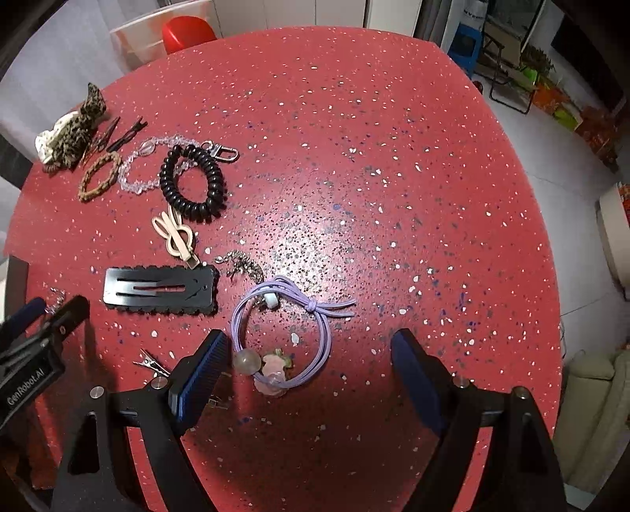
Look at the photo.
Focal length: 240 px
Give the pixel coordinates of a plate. No plate in this image.
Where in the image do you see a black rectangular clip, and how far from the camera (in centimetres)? (157,291), 12 cm
